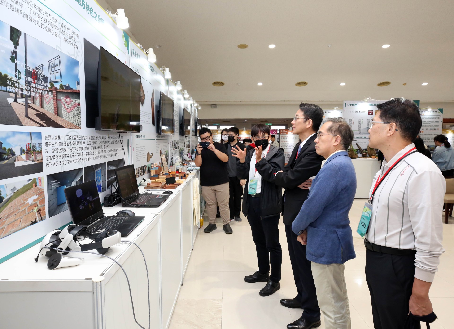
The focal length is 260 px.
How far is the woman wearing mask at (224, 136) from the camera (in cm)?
548.8
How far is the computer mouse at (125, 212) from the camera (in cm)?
161.0
